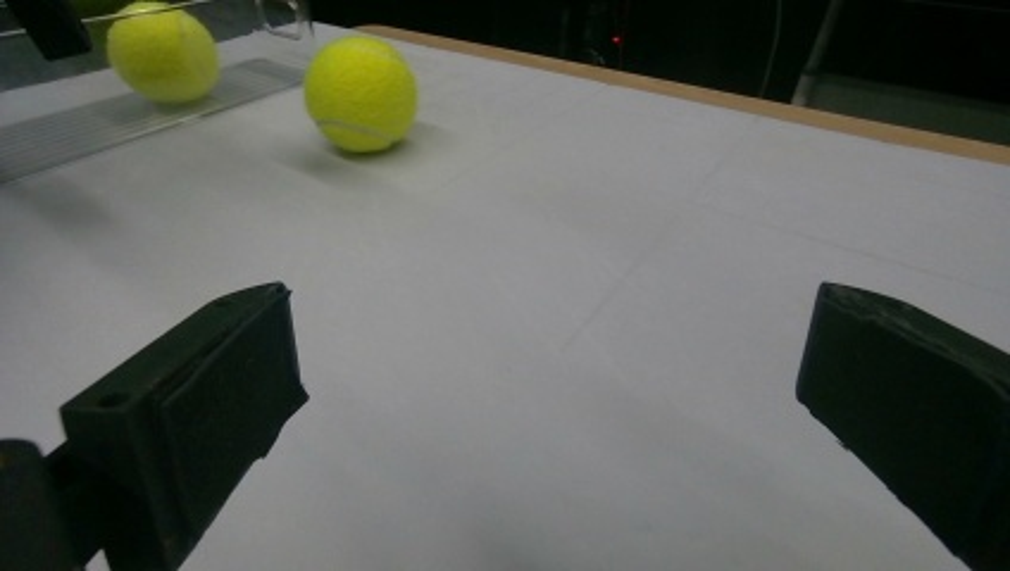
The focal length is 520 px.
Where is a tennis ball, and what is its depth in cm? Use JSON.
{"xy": [358, 77], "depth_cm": 28.2}
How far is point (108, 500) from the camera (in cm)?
5.7
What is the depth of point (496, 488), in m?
0.151
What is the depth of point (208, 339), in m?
0.070
